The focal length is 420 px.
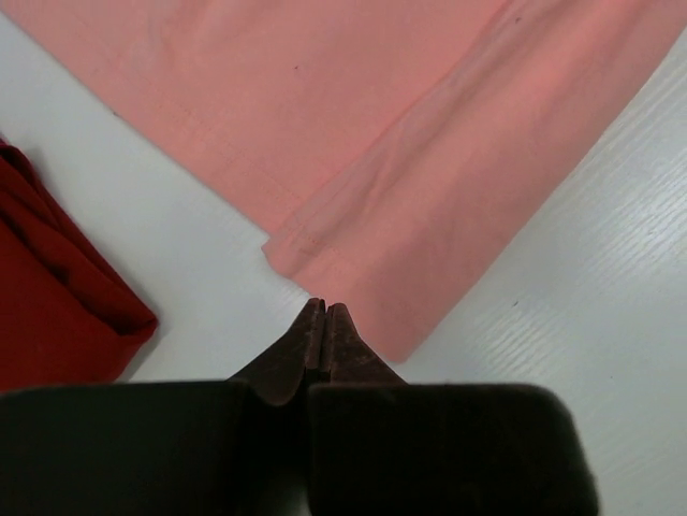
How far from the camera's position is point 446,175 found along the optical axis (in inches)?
7.61

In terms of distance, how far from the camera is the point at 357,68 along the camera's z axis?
198mm

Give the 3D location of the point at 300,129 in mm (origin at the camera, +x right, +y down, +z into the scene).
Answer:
(-23, -66, 207)

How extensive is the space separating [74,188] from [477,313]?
0.752 ft

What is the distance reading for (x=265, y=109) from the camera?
0.687 ft

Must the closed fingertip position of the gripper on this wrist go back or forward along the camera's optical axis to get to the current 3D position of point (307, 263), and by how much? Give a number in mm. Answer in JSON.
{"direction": "forward", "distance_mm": 63}

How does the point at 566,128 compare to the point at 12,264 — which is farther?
the point at 12,264

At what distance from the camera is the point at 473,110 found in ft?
0.617

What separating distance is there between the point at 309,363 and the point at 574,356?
0.154 m

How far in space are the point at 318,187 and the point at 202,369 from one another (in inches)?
4.66

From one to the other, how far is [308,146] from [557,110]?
114 mm

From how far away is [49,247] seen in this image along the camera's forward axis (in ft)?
0.716

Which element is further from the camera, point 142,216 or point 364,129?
point 142,216

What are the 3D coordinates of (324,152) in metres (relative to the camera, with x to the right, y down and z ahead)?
(-0.011, -0.055, 0.205)

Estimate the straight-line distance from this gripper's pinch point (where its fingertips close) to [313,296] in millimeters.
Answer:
65

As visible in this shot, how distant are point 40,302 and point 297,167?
144 mm

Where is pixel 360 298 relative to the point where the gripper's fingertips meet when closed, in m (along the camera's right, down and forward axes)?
(0.013, 0.001, 0.057)

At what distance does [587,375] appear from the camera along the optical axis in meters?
0.192

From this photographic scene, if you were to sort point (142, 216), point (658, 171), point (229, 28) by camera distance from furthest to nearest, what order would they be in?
1. point (142, 216)
2. point (229, 28)
3. point (658, 171)

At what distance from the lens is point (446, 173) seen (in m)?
0.193

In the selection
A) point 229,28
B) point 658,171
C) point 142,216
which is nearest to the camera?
point 658,171

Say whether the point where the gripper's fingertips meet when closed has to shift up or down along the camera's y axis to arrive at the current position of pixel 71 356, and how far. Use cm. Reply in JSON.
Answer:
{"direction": "down", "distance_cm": 2.9}

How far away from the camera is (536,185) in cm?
18.7

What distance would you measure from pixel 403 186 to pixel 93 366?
0.574 feet

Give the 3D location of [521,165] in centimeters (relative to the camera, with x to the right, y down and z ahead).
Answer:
(7.8, -4.4, 18.7)

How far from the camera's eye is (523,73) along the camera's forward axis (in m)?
0.182

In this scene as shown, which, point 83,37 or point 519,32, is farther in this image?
point 83,37
